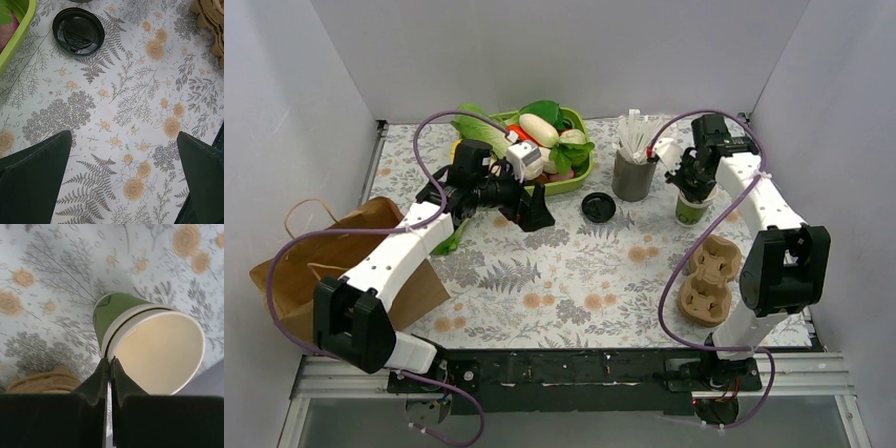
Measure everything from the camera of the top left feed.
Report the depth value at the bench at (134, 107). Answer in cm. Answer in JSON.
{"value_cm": 36.7}

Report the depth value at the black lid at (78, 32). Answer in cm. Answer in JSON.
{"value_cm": 34.2}

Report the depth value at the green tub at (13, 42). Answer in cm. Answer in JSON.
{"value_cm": 23.5}

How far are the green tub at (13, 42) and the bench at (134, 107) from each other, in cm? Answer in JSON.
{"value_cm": 22.5}

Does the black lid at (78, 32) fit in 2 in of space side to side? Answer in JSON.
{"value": false}

